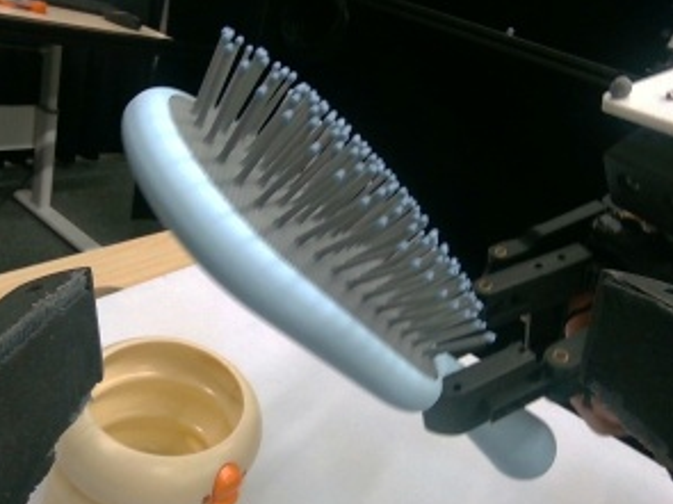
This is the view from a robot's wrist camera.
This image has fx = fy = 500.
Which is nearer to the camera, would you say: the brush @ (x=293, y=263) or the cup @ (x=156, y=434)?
The brush.
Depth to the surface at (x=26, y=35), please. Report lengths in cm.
94.1 cm.
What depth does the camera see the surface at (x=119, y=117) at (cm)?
219.4 cm.
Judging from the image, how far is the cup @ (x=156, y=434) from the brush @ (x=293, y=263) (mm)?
225 mm.
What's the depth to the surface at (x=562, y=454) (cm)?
47.3 cm.
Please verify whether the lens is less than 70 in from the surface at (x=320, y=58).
Yep.
